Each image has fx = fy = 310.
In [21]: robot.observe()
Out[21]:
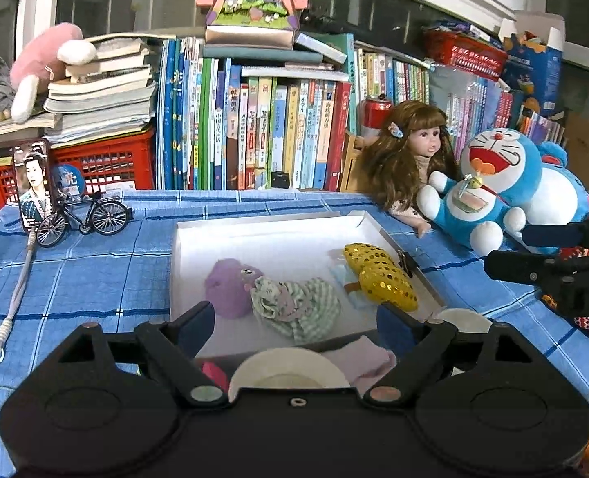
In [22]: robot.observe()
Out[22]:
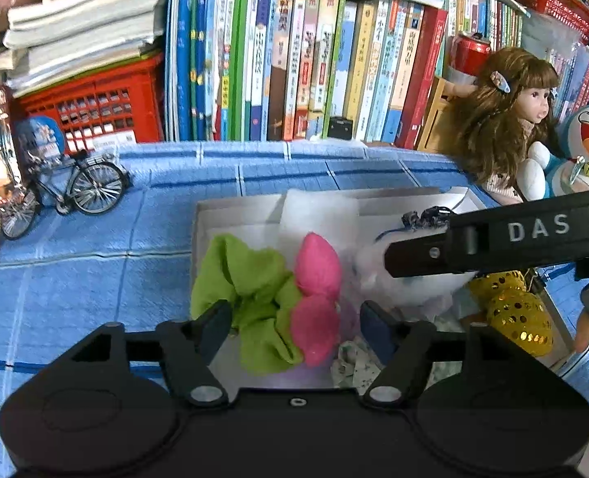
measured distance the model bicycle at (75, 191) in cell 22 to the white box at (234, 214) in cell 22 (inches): 7.7
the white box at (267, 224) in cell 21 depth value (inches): 17.7
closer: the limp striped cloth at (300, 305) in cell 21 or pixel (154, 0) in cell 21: limp striped cloth at (300, 305) in cell 21
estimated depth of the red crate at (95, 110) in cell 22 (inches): 10.9
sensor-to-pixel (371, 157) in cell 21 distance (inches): 21.5
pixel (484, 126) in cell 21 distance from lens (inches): 25.7
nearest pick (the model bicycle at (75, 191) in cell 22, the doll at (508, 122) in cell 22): model bicycle
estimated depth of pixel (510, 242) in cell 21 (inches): 20.1
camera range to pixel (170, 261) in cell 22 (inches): 9.6
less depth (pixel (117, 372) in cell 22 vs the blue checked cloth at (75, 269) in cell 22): pixel (117, 372) in cell 22
